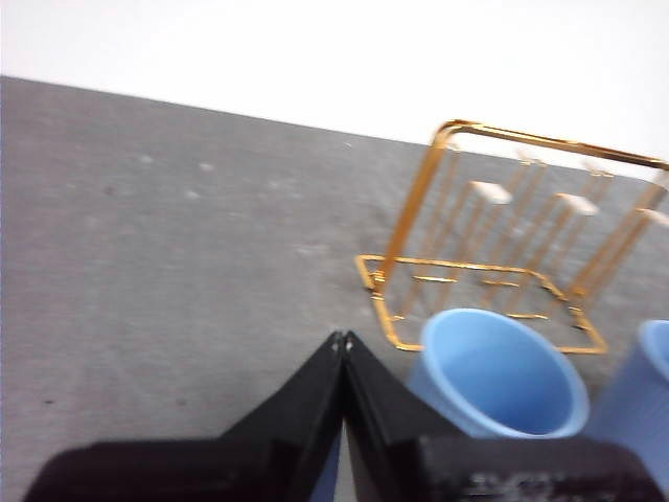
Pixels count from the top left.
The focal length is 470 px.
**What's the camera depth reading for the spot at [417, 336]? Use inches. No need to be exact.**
16 in

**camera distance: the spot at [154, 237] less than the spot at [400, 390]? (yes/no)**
No

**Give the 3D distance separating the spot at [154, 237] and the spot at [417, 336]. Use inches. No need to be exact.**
10 in

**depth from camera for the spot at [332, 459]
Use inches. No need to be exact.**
4 in

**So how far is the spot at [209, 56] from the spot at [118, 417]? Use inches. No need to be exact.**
22 in

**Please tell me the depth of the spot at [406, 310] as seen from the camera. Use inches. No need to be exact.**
17 in

